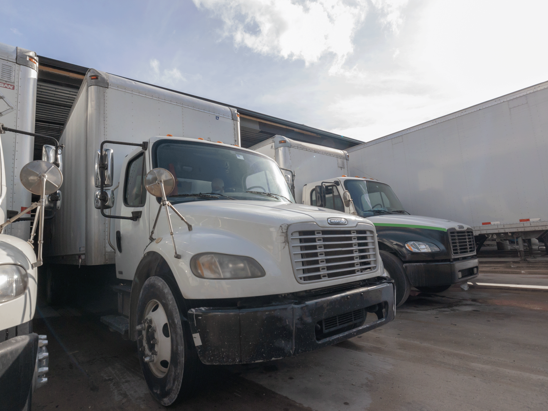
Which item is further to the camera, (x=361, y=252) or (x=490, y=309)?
(x=490, y=309)

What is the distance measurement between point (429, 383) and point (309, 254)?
156 cm

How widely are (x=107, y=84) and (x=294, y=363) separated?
164 inches

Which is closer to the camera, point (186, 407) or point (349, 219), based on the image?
point (186, 407)

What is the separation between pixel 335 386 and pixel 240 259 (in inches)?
57.7

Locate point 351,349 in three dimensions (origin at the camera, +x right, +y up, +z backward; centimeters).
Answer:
(86, -164, -375)

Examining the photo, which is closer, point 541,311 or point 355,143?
point 541,311

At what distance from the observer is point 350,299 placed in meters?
2.61

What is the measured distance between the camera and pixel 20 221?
3.42 m

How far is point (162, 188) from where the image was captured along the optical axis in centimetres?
250

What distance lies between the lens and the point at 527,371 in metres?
3.10

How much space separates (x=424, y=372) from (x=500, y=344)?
4.31ft

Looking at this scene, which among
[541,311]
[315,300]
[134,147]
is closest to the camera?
[315,300]

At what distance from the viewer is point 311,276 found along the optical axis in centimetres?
251

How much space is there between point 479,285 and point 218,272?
7178mm

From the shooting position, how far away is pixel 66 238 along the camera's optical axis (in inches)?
190

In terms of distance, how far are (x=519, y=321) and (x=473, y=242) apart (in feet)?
5.85

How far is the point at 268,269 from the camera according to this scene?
2322 mm

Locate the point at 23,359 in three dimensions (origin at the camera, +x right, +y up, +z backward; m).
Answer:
(-1.25, -0.77, -1.47)

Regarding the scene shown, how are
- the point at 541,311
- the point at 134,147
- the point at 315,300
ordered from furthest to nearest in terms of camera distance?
the point at 541,311 > the point at 134,147 > the point at 315,300

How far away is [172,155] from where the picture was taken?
3.47 meters

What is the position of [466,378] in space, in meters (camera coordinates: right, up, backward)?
(1.65, -1.50, -2.97)

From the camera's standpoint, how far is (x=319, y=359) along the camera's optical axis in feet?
11.3
